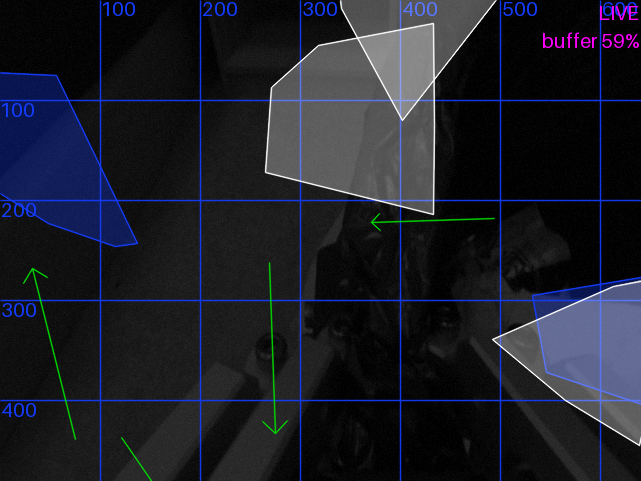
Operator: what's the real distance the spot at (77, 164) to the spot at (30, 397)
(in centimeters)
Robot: 24.0 centimeters.
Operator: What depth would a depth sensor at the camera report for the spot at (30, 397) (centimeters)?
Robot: 46.8 centimeters.
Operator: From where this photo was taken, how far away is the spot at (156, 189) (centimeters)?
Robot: 68.5 centimeters.
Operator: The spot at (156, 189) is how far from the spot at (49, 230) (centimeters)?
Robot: 23.6 centimeters.
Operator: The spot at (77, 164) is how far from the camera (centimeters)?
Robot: 49.6 centimeters.
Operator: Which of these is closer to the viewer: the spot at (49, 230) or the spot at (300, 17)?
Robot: The spot at (49, 230).
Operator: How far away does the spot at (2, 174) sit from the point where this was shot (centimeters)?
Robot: 42.4 centimeters.
